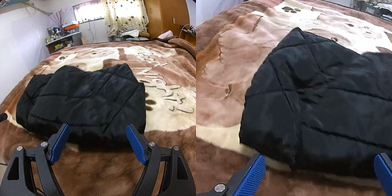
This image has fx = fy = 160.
Operator: depth of the spot at pixel (344, 3)
Robot: 69.1 in.
Operator: What's the distance to the spot at pixel (247, 173) from the camera position?
Robot: 3.4 in.
Operator: Who's closer to the camera, the spot at pixel (224, 151) or the spot at pixel (274, 11)?
Robot: The spot at pixel (224, 151).
Operator: does the spot at pixel (304, 19) sit closer to the lens than the spot at pixel (281, 105) does
Robot: No.
Operator: The spot at pixel (247, 173) is how far from the folded black jacket at (348, 106)?
Robot: 7.4 in.
Operator: I need to know: is the folded black jacket at (348, 106) over 4.4 in from the camera?
Robot: Yes.
Operator: i need the depth for the spot at pixel (390, 104)
Robot: 8.8 in.
Operator: Quick check: how far is the spot at pixel (274, 11) from the spot at pixel (304, 19)?
Robot: 6.7 in.
